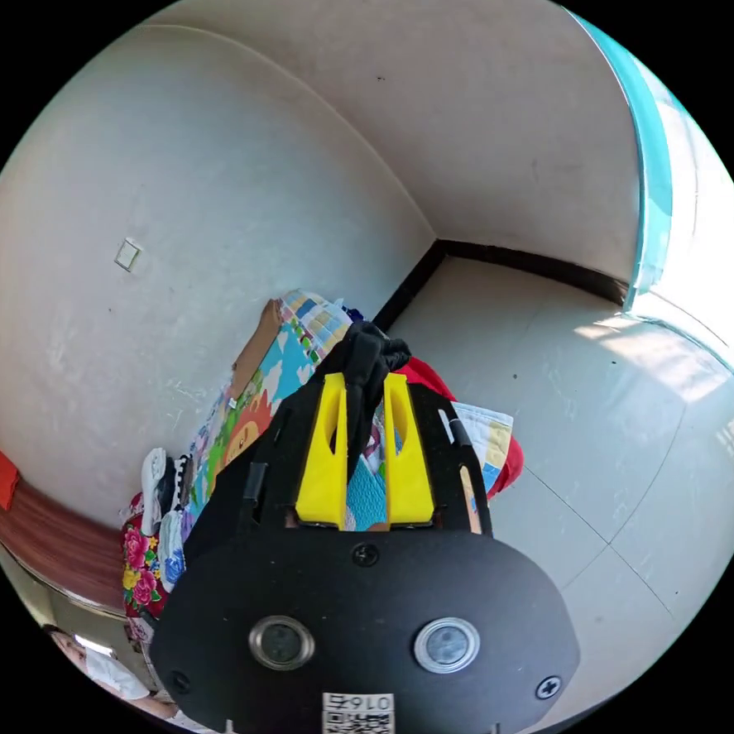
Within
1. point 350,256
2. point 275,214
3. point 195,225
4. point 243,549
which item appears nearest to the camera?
point 243,549

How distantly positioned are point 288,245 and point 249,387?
703mm

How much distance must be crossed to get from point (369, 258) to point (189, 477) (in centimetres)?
164.7

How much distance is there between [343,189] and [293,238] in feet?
1.215

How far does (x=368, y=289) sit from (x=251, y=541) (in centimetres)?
139.2

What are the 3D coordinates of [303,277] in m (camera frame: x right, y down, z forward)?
(-0.328, -0.463, 1.132)

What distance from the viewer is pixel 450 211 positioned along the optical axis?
1097mm

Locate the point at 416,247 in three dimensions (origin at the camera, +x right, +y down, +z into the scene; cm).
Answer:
(31.6, -76.4, 135.9)

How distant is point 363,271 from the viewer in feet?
4.177

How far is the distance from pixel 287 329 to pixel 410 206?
1.080m

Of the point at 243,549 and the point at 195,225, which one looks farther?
the point at 195,225

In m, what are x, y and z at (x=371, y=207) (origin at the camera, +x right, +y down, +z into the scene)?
(0.029, -0.874, 1.110)

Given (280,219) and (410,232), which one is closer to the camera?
(280,219)

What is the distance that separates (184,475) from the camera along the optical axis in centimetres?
101.0

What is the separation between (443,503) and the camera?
0.194 feet

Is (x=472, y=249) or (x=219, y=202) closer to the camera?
(x=219, y=202)

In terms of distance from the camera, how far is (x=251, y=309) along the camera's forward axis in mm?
1075

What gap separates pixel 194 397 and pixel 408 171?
67.89 inches

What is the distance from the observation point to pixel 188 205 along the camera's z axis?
2.256ft

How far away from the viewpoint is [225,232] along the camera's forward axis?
0.841 meters

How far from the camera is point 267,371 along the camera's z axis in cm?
73.6

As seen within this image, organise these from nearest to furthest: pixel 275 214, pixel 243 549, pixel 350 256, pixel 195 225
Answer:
pixel 243 549 < pixel 195 225 < pixel 275 214 < pixel 350 256

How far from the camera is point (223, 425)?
0.915m
